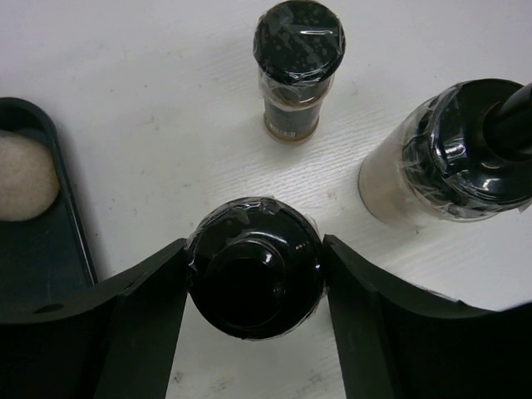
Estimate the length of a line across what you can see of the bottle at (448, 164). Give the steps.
Actual size: about 5.7 cm
Endpoints: (439, 95), (456, 220)
Size in pixels = sqrt((456 - 439)^2 + (220 - 95)^2) = 126 px
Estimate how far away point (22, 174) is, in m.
0.213
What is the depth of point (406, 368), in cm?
6.3
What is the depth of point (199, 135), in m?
0.248
